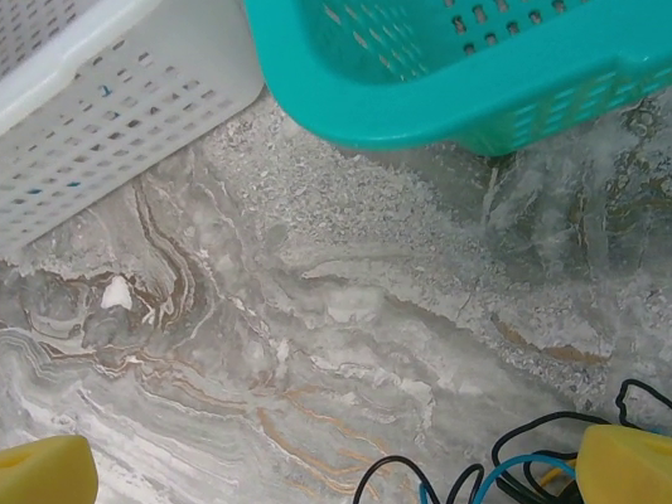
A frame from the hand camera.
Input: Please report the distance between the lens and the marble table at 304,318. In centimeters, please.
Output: The marble table at 304,318 sits about 20.9 cm away.
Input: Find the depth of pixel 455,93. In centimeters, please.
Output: I'd estimate 9.0 cm.
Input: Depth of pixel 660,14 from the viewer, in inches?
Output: About 3.1 in from the camera.
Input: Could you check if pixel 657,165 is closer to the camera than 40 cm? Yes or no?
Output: yes
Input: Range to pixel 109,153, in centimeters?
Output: Close to 22.2 cm.
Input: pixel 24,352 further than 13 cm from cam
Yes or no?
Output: yes
